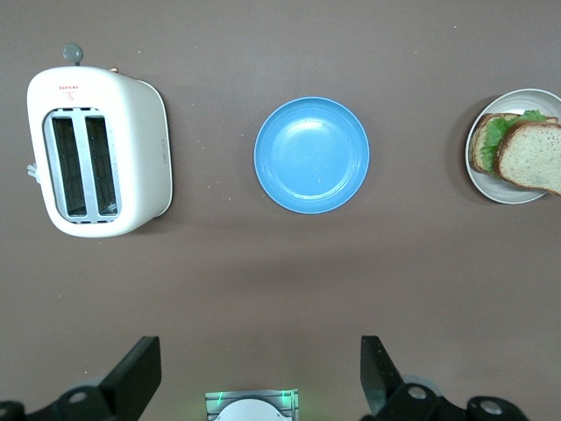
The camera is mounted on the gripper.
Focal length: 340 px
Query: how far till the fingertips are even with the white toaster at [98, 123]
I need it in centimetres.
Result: Roughly 30 cm.
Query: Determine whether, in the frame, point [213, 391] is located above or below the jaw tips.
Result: In the frame, point [213, 391] is below the jaw tips.
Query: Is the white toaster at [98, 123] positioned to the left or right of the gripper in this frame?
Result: Confirmed: left.
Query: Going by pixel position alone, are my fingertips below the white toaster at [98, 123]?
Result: Yes.
